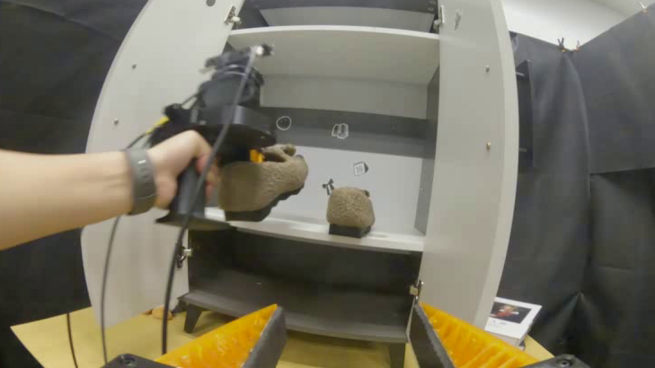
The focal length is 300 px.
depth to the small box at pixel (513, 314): 54 cm
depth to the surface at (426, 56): 55 cm
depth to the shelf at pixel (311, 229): 49 cm
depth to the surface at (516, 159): 20 cm
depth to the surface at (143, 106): 37 cm
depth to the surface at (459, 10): 34 cm
